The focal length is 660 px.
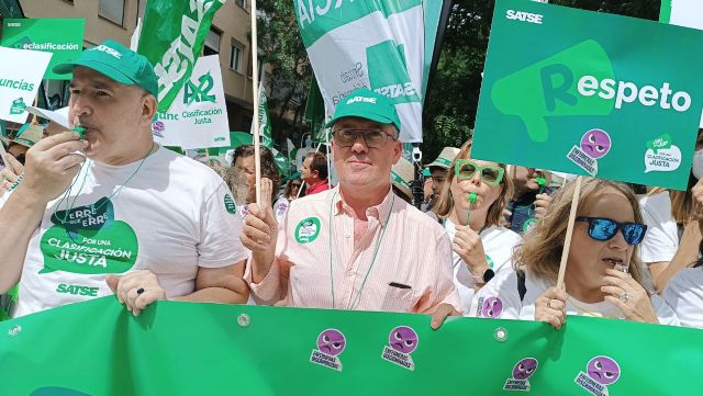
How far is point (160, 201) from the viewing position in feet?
7.39

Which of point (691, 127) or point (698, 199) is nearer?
point (691, 127)

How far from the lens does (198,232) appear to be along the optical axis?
7.49 ft

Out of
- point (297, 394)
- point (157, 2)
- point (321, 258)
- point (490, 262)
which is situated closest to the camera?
point (297, 394)

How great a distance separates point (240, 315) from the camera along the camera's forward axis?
2008 mm

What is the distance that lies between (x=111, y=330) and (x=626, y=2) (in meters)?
9.98

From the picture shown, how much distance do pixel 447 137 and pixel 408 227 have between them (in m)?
11.7

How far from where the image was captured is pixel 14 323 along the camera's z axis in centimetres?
201

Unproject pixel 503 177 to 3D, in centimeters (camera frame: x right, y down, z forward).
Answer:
(81, -11, 354)

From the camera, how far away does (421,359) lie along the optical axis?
1983 mm

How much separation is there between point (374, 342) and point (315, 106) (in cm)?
648

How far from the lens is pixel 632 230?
232 centimetres

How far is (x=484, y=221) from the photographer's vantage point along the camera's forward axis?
11.5 feet

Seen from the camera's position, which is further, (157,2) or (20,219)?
(157,2)

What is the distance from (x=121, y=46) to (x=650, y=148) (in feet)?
5.84

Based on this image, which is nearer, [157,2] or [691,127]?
[691,127]

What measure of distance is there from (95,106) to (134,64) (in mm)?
200

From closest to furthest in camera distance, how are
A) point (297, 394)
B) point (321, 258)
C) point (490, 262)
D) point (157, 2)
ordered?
point (297, 394), point (321, 258), point (490, 262), point (157, 2)

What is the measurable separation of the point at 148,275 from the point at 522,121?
1254mm

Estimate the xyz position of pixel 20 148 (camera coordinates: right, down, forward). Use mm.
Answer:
(-2563, -383, 5133)

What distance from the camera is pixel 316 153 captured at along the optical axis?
254 inches

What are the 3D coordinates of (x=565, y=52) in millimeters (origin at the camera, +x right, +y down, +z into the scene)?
(669, -457, 2076)

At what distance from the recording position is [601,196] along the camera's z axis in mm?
2406
